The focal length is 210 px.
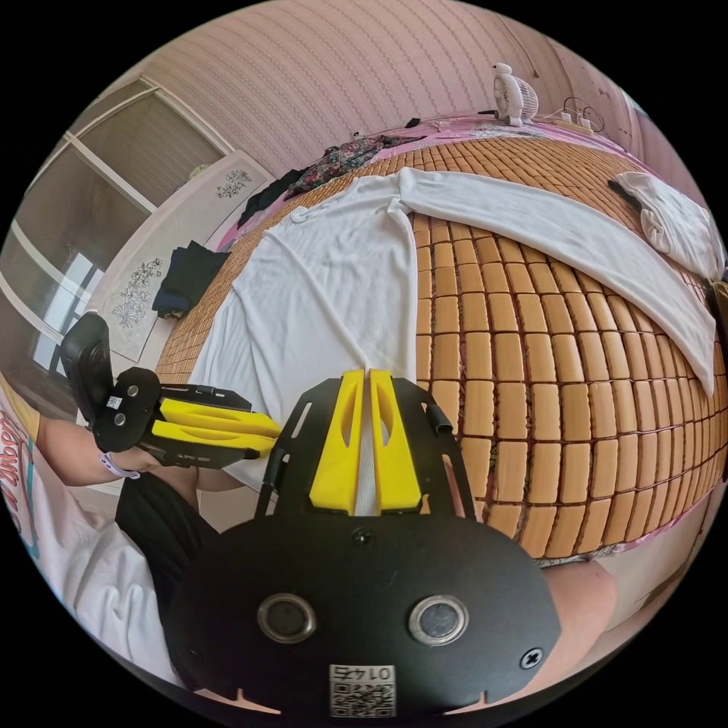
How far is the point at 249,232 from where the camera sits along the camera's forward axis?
0.810 m

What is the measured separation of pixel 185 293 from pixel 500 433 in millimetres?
1059

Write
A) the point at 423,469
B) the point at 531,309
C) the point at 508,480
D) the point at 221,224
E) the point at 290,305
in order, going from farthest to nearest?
the point at 221,224
the point at 290,305
the point at 531,309
the point at 508,480
the point at 423,469

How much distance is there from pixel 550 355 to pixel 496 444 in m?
0.079

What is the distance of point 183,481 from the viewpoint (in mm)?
329

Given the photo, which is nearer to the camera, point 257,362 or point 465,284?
point 465,284

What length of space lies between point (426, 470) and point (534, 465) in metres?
0.101

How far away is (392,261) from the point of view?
232 millimetres

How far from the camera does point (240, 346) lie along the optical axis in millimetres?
324

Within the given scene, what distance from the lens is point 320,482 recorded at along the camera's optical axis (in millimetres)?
62

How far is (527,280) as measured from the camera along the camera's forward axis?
0.148 meters

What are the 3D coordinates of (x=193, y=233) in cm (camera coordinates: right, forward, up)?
(-105.1, 91.6, 85.1)

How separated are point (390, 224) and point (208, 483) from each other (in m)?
0.683

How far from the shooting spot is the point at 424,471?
0.213 feet

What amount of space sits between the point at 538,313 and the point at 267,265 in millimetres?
506

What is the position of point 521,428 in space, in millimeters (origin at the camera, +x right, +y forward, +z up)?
(107, 115, -39)

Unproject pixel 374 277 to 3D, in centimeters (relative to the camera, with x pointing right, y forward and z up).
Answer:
(1.6, 23.5, 10.9)

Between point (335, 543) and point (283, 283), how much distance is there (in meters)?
0.378

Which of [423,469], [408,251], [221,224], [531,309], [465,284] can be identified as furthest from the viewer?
[221,224]

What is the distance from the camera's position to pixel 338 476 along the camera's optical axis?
65mm

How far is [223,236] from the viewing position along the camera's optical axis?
3.566 ft

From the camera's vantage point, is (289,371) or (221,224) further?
(221,224)

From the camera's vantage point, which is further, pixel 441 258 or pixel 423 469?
pixel 441 258
